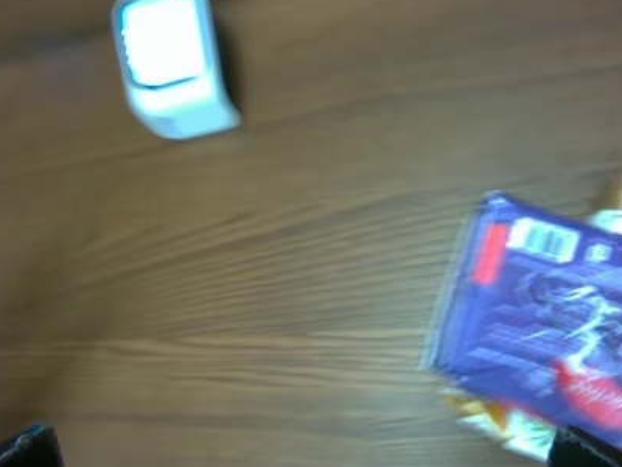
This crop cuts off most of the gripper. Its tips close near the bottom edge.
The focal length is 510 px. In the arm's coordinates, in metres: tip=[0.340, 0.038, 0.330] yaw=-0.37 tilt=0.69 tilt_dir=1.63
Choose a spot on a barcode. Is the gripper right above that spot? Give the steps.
Barcode: at (543, 238)
Where the gripper would land: (437, 385)
Error right in the picture ≈ 0.073 m
Error up in the picture ≈ 0.091 m
Picture right, in the arm's axes = (cos(yaw), sin(yaw)) = (cos(-0.37), sin(-0.37)) = (0.932, -0.362)
Picture up, in the arm's axes = (-sin(yaw), cos(yaw)) = (0.362, 0.932)
Move = error right * picture right + error up * picture up = 0.073 * (0.932, -0.362) + 0.091 * (0.362, 0.932) = (0.101, 0.058) m
New position = tip + move = (0.340, 0.038) + (0.101, 0.058) = (0.441, 0.096) m
Length of the move = sqrt(0.101^2 + 0.058^2) = 0.116 m
Lined up (within 0.02 m)? 0.116 >= 0.02, so no
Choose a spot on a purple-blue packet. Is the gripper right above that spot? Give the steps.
Purple-blue packet: at (566, 338)
Where the gripper would land: (437, 385)
Error right in the picture ≈ 0.082 m
Error up in the picture ≈ 0.032 m
Picture right, in the arm's axes = (cos(yaw), sin(yaw)) = (cos(-0.37), sin(-0.37)) = (0.932, -0.362)
Picture up, in the arm's axes = (-sin(yaw), cos(yaw)) = (0.362, 0.932)
Move = error right * picture right + error up * picture up = 0.082 * (0.932, -0.362) + 0.032 * (0.362, 0.932) = (0.088, 0.000) m
New position = tip + move = (0.340, 0.038) + (0.088, 0.000) = (0.428, 0.038) m
Length of the move = sqrt(0.088^2 + 0.000^2) = 0.088 m
Lined up (within 0.02 m)? 0.088 >= 0.02, so no
